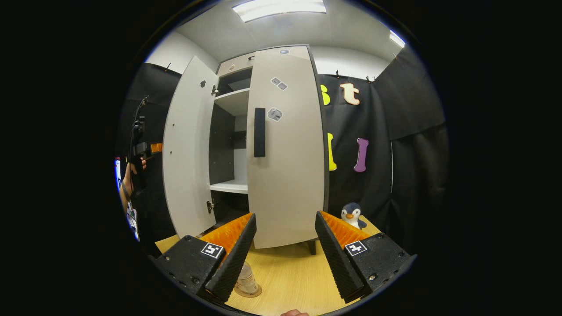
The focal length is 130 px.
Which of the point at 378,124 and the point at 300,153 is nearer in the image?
the point at 300,153

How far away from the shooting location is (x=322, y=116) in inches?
14.31

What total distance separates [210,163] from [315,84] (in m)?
0.593

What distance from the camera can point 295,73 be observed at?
32.4 cm

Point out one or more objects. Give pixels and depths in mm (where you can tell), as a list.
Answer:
- round coaster (256, 294)
- toy penguin (351, 215): 449 mm

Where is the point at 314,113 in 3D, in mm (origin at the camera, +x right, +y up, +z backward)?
(99, 187, -354)

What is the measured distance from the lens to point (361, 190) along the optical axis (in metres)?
0.859

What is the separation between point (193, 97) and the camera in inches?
14.59

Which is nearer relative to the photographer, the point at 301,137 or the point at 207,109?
the point at 301,137

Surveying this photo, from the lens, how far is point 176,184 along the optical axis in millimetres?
365

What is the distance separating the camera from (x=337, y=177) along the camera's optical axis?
88.6 cm

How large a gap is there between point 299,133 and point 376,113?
37.00 inches

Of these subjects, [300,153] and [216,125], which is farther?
[216,125]

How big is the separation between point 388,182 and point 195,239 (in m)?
1.185

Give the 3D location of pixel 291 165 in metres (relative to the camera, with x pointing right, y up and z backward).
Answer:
(0.026, 0.008, -0.336)

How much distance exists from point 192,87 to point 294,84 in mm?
426

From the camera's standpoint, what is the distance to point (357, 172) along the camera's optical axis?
2.806 ft

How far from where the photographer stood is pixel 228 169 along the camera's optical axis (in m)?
0.730
